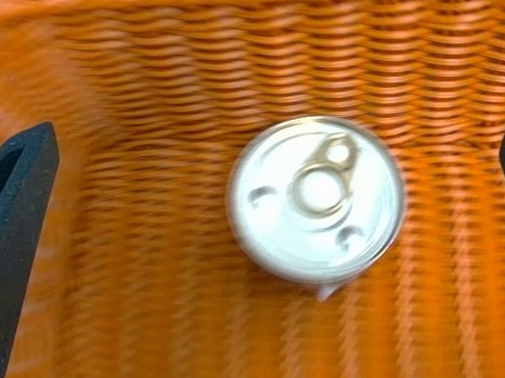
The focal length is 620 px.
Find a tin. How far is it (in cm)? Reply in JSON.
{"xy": [318, 184], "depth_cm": 24.4}
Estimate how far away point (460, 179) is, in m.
0.286
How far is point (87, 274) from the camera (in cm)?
28.2
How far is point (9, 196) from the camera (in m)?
0.099
